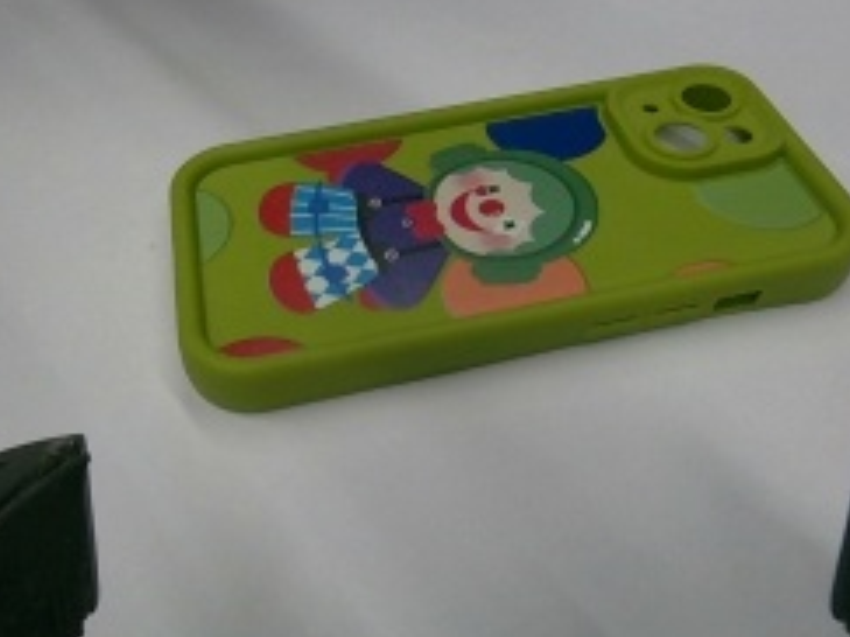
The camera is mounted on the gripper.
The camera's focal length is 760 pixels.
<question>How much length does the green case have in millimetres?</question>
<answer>around 149 mm</answer>
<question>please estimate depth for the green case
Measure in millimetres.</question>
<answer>around 170 mm</answer>
